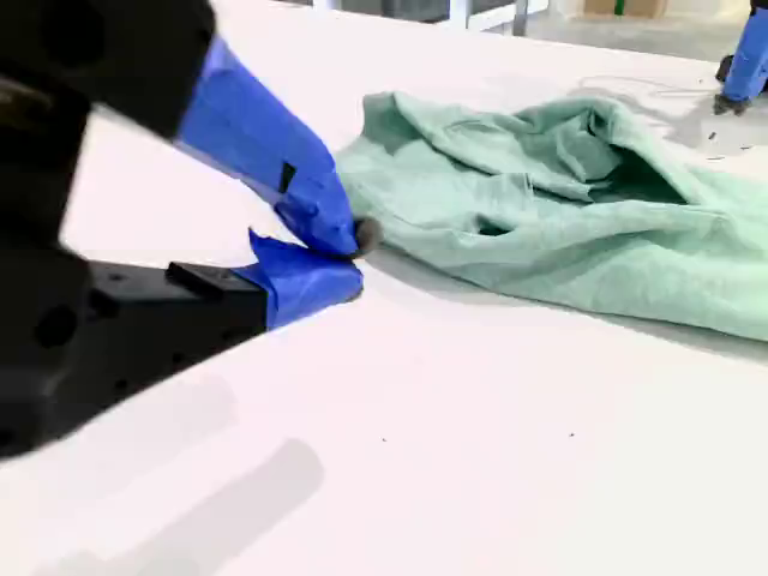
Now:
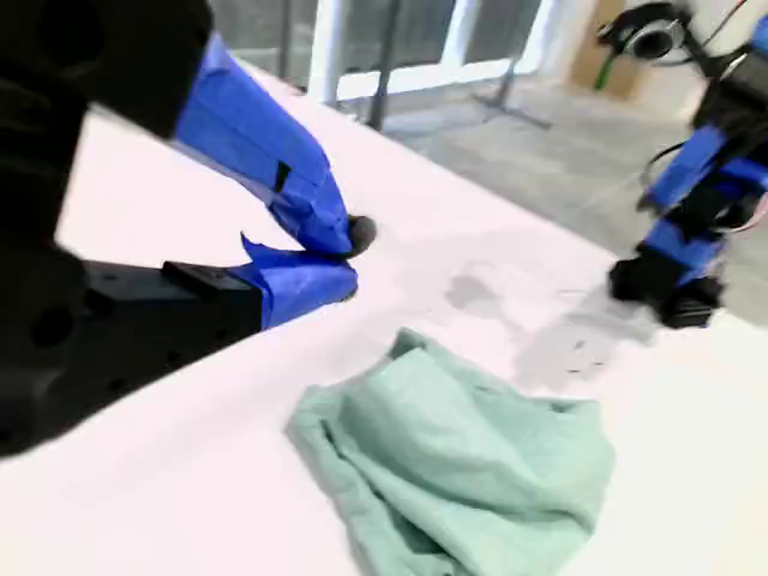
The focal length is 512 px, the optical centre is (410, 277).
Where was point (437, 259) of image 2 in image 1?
[494, 154]
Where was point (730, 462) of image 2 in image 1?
out of view
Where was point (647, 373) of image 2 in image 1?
out of view
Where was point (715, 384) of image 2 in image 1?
out of view
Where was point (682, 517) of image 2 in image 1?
out of view
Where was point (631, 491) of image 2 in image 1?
out of view
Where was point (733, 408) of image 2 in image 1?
out of view
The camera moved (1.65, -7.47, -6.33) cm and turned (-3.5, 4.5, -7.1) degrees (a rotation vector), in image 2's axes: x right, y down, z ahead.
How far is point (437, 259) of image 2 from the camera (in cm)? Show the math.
In image 1: (494, 154)
Lens distortion: too large to triangulate
Estimated depth ~ 34.9 cm
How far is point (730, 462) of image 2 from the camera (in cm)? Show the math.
In image 1: out of view, so can't triangulate
Estimated depth ~ 25.2 cm
